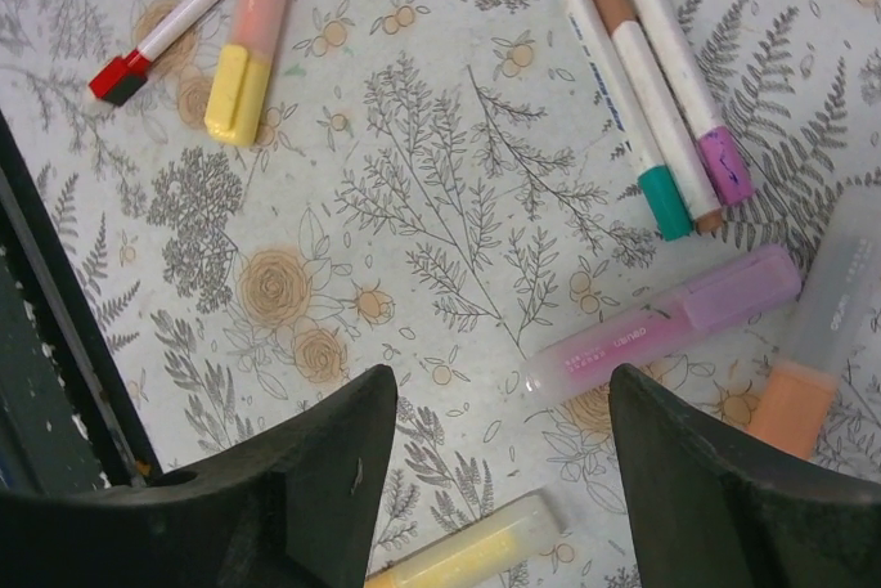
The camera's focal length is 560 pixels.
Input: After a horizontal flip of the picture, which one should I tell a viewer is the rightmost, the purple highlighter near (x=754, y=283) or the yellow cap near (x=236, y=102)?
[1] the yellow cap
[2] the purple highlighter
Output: [1]
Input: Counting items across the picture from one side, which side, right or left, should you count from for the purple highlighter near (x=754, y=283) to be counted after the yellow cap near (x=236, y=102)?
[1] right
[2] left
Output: [2]
